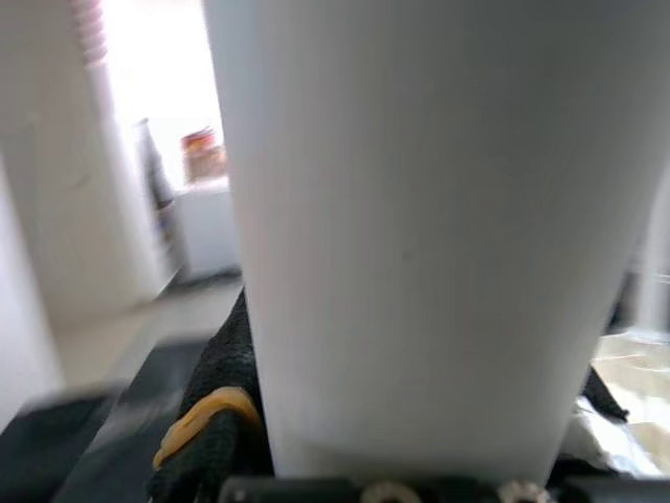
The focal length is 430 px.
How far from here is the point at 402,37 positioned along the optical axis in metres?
0.038

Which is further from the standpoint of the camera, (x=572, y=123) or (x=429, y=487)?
(x=429, y=487)

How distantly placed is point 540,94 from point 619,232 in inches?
0.79

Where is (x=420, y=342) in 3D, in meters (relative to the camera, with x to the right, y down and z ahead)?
(0.010, 0.011, 0.053)

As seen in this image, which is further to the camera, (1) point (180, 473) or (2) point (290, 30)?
(1) point (180, 473)

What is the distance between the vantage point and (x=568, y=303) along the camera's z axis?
0.051 m

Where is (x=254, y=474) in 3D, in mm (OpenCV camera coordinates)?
(-14, 38, 72)

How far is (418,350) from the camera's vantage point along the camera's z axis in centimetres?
5.3

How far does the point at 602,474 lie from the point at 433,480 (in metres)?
0.028

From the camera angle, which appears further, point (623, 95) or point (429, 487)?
point (429, 487)

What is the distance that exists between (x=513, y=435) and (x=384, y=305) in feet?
0.097

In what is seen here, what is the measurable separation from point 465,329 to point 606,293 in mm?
19

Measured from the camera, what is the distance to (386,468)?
6.4 centimetres

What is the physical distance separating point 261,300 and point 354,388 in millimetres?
18

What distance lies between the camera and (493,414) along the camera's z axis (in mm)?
58

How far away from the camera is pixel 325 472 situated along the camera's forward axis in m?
0.068

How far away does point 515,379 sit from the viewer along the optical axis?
5.5 cm

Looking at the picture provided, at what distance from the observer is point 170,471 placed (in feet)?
0.213

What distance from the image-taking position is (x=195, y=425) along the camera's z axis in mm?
69

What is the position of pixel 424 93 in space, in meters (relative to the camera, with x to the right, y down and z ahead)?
(0.008, -0.015, 0.040)

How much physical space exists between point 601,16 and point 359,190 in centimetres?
2.7
